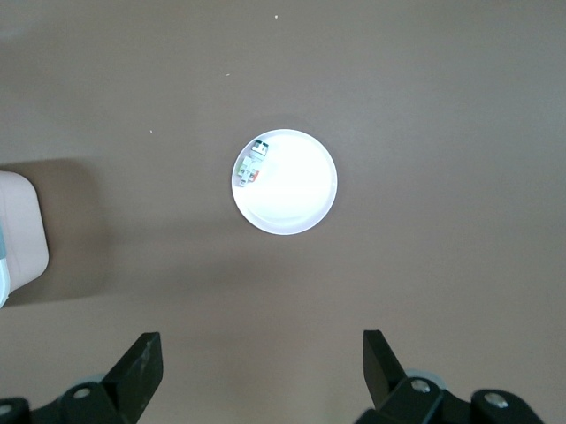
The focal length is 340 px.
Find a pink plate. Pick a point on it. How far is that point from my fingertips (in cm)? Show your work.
Where the fingertips would meet: at (262, 337), depth ≈ 16.4 cm
Pink plate: at (291, 190), depth ≈ 61.3 cm
Forward = object depth - fingertip depth = 61.3 - 16.4 = 44.9 cm
Right of the fingertips ≈ 2.2 cm
Down from the fingertips ≈ -10.1 cm
Distance = √(forward² + right² + down²) = √(44.9² + 2.2² + (-10.1)²) = 46.1 cm
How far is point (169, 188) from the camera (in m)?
0.615
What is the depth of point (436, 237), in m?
0.631
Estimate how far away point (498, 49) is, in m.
0.592
